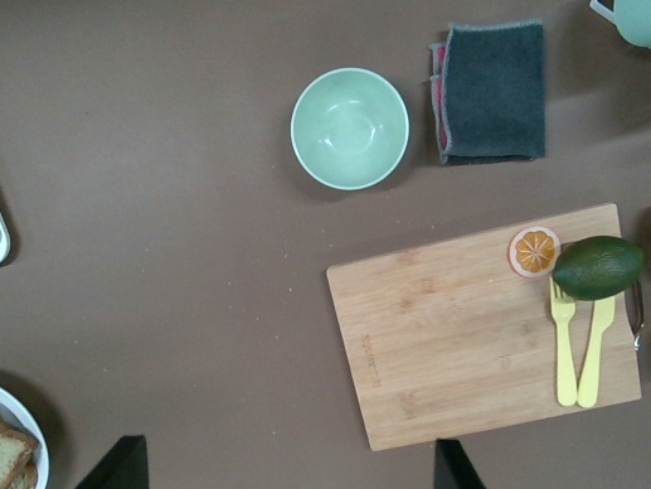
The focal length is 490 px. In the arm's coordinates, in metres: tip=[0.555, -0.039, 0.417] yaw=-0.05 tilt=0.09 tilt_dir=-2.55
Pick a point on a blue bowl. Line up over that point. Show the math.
Blue bowl: at (348, 119)
Spot straight below the gripper: (341, 263)
Gap right in the image ~ 0.008 m
Gap up in the image ~ 0.161 m
Image right, in the arm's axes = (cos(yaw), sin(yaw)) = (cos(-0.05), sin(-0.05)) = (0.999, -0.050)
Image up, in the arm's axes = (-sin(yaw), cos(yaw)) = (0.050, 0.999)
Move = gap right * image right + gap up * image up = 0.008 * (0.999, -0.050) + 0.161 * (0.050, 0.999) = (0.016, 0.160) m
Goal = tip + move = (0.555, -0.039) + (0.016, 0.160) = (0.571, 0.121) m
Length of the move = sqrt(0.016**2 + 0.160**2) = 0.161 m
Already lined up (within 0.02 m)? 0.161 >= 0.02, so no
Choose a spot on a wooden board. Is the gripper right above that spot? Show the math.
Wooden board: at (448, 333)
Spot straight below the gripper: (341, 263)
Gap right in the image ~ 0.125 m
Gap up in the image ~ -0.082 m
Image right, in the arm's axes = (cos(yaw), sin(yaw)) = (cos(-0.05), sin(-0.05)) = (0.999, -0.050)
Image up, in the arm's axes = (-sin(yaw), cos(yaw)) = (0.050, 0.999)
Move = gap right * image right + gap up * image up = 0.125 * (0.999, -0.050) + (-0.082) * (0.050, 0.999) = (0.121, -0.088) m
Goal = tip + move = (0.555, -0.039) + (0.121, -0.088) = (0.676, -0.127) m
Length of the move = sqrt(0.121**2 + (-0.088)**2) = 0.150 m
Lined up (within 0.02 m)? 0.150 >= 0.02, so no
